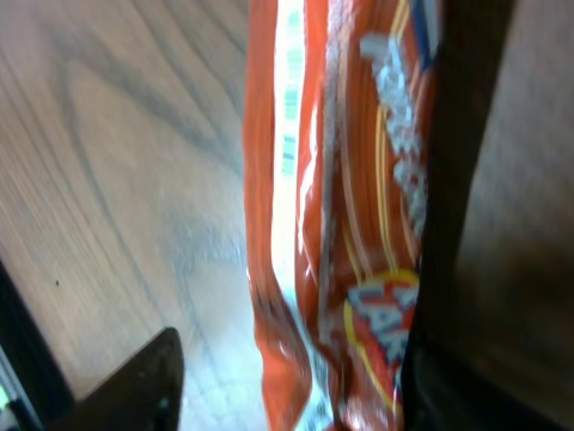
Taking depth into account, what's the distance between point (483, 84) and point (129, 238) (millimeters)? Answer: It comes to 135 millimeters.
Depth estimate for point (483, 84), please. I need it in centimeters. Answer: Somewhere near 7.4 centimeters.
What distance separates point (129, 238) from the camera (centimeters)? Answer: 15.6 centimeters.
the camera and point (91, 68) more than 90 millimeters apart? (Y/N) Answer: Y
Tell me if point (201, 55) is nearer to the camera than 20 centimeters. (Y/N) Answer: Y
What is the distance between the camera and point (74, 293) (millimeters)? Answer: Somewhere near 196 millimeters.
